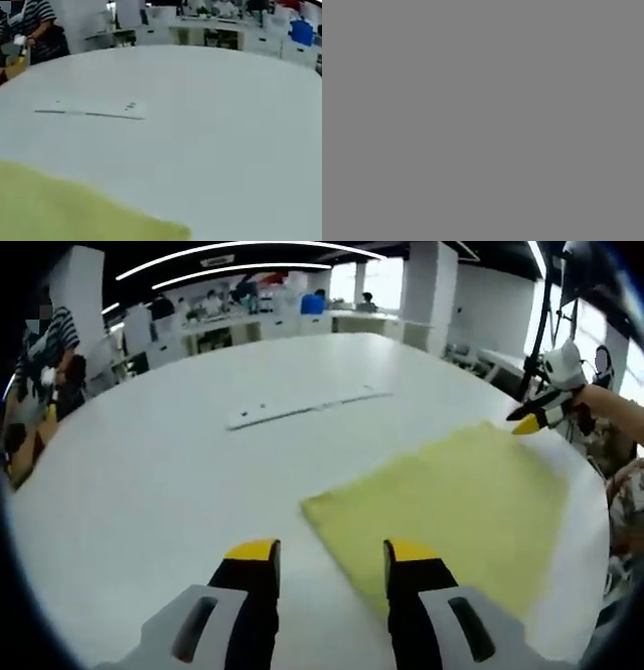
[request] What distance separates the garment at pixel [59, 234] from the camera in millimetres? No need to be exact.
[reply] 143 mm
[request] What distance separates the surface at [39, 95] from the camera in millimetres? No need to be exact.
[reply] 508 mm
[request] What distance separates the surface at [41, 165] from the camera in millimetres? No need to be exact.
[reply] 239 mm
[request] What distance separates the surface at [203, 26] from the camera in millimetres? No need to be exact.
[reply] 2042 mm
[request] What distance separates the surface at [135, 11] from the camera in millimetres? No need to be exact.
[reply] 2133 mm
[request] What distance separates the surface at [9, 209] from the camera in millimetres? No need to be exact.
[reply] 169 mm
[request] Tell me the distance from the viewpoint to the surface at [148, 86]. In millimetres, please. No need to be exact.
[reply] 429 mm
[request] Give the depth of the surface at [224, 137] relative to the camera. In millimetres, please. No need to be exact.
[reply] 257 mm
